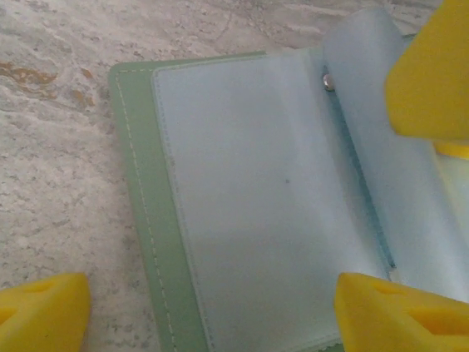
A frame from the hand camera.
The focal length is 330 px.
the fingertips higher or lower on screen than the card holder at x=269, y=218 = lower
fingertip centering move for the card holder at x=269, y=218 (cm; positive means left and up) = -1.9, 1.2
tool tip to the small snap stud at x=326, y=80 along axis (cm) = 4.8
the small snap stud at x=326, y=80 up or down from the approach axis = up
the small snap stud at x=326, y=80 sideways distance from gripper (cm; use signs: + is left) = -4.0
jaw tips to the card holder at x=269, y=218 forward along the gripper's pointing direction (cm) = 1.9
